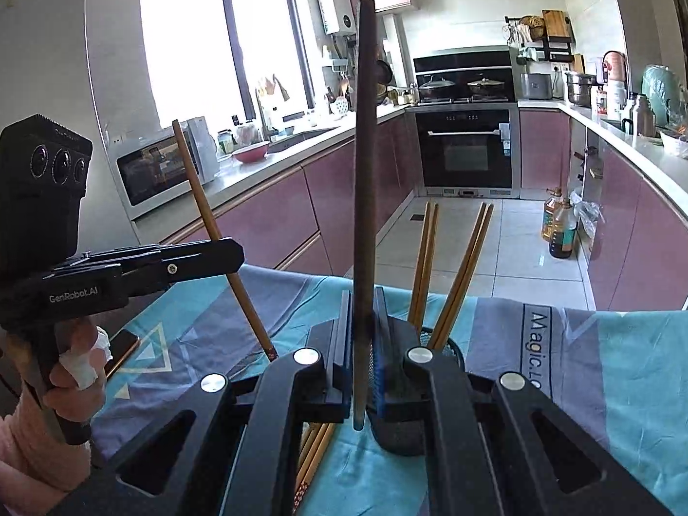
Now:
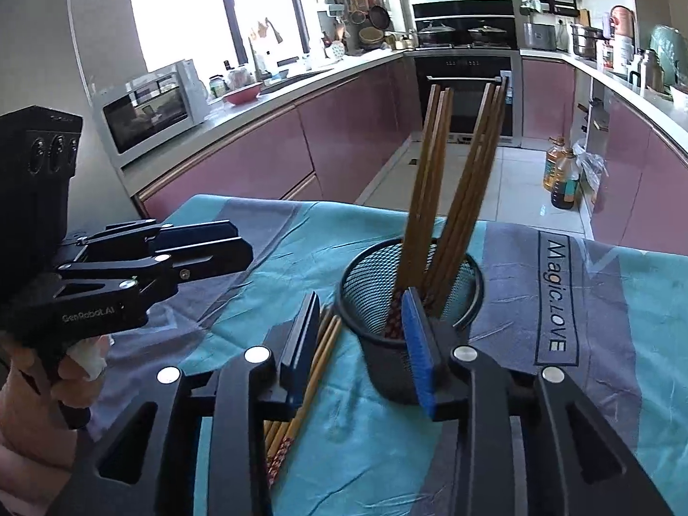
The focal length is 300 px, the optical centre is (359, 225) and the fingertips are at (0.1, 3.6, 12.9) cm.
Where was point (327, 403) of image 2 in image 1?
[338, 455]
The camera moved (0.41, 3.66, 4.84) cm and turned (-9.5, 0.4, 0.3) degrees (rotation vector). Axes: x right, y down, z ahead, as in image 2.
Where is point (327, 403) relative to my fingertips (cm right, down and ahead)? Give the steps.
Same point in image 1: (338, 455)
Lens distortion: too large to triangulate
Estimated depth ≈ 20.7 cm
Right of the camera ≈ -2.5 cm
Down from the camera ≈ 14.1 cm
From the fingertips = (right, down, depth) - fingertips = (-2.5, 14.1, 20.7) - (0.1, 3.6, 12.9) = (-2.6, 10.5, 7.8) cm
Would the fingertips close on that exact spot? no
